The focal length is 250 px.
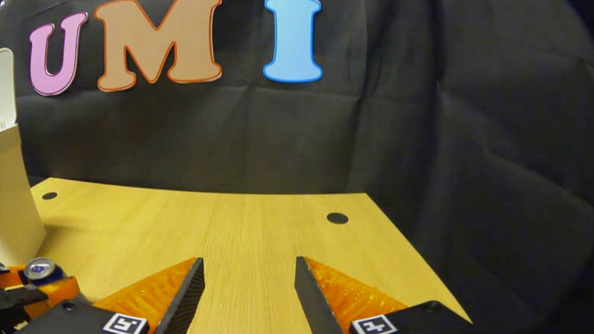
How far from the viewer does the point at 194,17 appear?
0.511 m

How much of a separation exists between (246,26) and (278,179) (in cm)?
49.6

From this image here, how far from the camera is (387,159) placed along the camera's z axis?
770 mm

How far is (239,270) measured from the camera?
1.265ft

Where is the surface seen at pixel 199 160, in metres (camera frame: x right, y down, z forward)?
(-0.267, -0.024, 0.658)

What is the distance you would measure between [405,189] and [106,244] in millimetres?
890

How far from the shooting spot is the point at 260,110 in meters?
0.643

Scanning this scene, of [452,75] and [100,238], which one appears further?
[452,75]

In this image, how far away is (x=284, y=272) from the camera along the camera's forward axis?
398 millimetres

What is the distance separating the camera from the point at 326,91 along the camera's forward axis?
0.658 meters

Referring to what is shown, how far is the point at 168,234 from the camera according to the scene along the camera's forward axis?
1.482 feet

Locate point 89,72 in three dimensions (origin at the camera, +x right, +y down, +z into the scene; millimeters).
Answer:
(-568, -321, 484)

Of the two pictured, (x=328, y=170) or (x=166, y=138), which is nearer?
(x=166, y=138)

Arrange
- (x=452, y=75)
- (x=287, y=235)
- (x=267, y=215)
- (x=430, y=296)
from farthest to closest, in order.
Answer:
(x=452, y=75), (x=267, y=215), (x=287, y=235), (x=430, y=296)

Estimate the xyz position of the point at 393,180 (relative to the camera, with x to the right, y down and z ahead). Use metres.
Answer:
(0.326, 0.049, 0.804)

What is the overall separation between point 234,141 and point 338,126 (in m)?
0.294

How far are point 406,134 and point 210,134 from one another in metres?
0.598

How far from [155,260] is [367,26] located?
85.0cm

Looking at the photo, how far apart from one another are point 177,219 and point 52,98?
61.7cm

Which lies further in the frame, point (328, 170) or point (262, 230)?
point (328, 170)

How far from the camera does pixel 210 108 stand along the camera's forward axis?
0.615 meters

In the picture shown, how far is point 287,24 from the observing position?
0.578 meters

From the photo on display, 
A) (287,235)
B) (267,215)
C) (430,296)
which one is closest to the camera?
(430,296)
